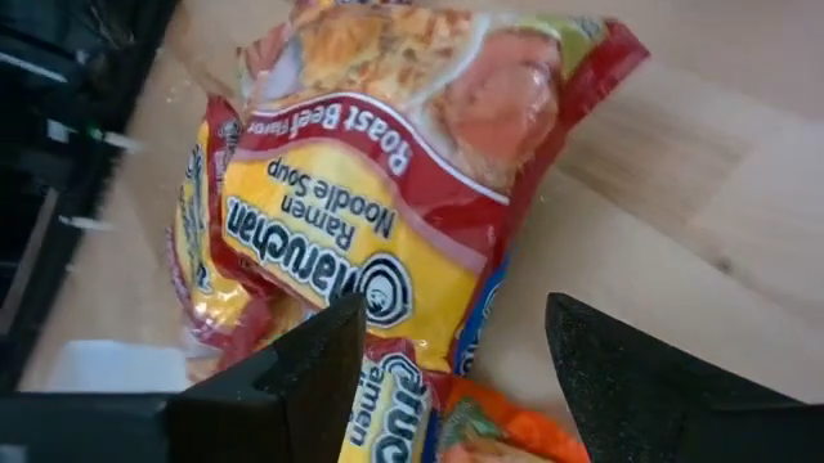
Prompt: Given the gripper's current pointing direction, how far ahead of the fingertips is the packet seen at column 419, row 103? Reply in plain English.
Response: Along the tool axis, the packet seen at column 419, row 103 sits beyond the tool tip by 0.047m.

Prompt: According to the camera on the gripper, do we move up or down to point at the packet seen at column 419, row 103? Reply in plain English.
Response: Per the wrist feed, pointing the jaws at the packet seen at column 419, row 103 needs a move up.

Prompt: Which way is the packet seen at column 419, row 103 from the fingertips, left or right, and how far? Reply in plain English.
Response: Relative to the jaws, the side-to-side position of the packet seen at column 419, row 103 is 0.009m to the left.

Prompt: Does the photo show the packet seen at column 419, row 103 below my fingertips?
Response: No.

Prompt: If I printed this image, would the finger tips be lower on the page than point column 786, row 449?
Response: No.

